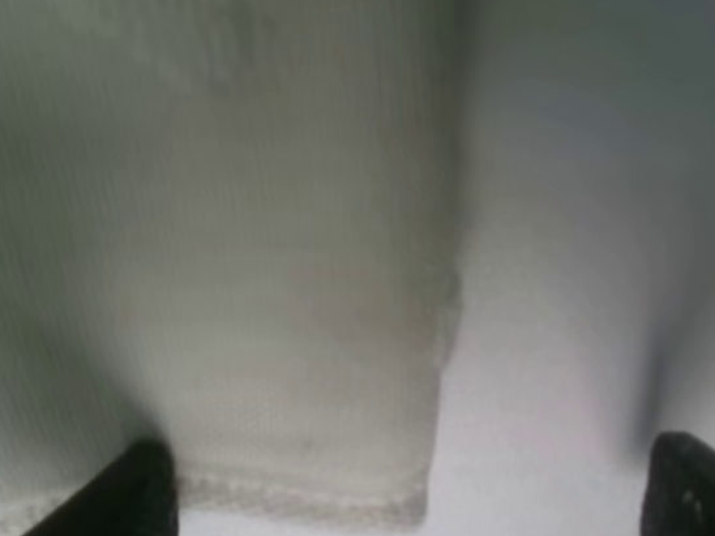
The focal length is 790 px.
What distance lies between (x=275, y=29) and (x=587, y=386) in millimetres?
64

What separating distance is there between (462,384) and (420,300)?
15mm

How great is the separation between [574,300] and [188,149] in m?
0.054

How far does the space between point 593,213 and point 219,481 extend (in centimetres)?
6.7

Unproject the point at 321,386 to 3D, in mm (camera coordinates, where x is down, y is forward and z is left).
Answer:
(17, 113, 5)

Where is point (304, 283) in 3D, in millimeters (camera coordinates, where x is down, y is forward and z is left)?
(2, 106, 7)

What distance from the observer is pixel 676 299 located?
105mm

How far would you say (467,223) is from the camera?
101 millimetres

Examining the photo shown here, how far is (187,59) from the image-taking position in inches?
3.66

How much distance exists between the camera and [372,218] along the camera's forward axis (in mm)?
102

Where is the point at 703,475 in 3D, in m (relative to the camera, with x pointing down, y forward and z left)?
(0.024, 0.093, -0.040)

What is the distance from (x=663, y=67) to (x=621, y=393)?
46 mm

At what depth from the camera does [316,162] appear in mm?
99

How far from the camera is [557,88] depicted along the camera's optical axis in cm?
9.2

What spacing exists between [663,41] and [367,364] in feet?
0.182

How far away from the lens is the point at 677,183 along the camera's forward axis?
0.319ft

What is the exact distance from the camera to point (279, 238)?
103 mm

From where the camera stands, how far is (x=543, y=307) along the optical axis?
0.106m
